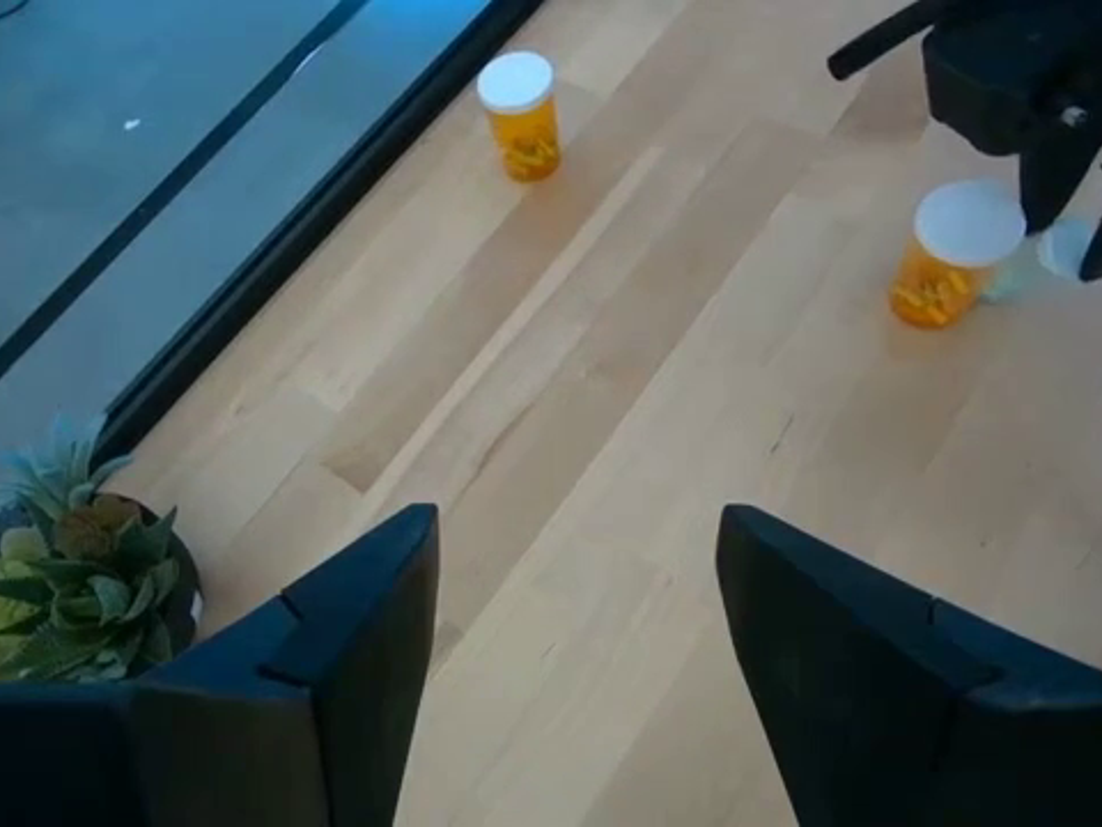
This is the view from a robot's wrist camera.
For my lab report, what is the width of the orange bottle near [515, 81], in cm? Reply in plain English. In reality, the orange bottle near [515, 81] is 3.9 centimeters wide.
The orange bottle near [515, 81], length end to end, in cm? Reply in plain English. Lengthwise, the orange bottle near [515, 81] comes in at around 7.5 centimeters.
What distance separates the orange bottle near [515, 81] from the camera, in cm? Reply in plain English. In camera coordinates, the orange bottle near [515, 81] has a depth of 43.8 centimeters.
